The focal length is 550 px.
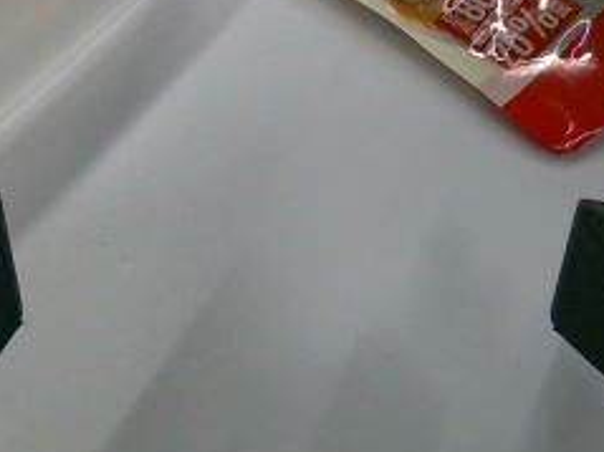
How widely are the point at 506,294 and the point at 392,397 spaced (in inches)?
1.46

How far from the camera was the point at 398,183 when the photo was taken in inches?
5.94

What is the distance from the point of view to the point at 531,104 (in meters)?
0.149

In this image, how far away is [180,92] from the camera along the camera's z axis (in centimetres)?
17.1

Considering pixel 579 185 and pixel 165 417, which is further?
pixel 579 185

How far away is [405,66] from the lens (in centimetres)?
17.0

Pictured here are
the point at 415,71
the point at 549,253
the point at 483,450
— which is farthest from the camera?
the point at 415,71

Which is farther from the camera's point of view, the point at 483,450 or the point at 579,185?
the point at 579,185

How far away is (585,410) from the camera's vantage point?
121 millimetres

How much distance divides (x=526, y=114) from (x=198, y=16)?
11.1cm

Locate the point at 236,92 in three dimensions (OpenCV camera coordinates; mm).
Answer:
(-21, -42, 170)

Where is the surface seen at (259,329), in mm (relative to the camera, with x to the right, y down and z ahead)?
(-11, 25, 133)

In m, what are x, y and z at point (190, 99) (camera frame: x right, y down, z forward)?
(-0.035, -0.040, 0.169)

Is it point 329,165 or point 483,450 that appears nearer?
point 483,450

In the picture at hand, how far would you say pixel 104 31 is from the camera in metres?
0.187

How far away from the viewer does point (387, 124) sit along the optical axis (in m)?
0.160

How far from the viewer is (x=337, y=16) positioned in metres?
0.183

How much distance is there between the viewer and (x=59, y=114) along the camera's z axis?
17.0 cm

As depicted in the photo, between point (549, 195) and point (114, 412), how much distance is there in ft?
0.395

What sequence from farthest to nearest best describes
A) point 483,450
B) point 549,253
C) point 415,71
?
point 415,71 > point 549,253 > point 483,450

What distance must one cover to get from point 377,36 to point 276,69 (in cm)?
3.4

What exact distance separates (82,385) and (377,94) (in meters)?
0.115

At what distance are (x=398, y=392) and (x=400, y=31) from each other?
11.3 centimetres
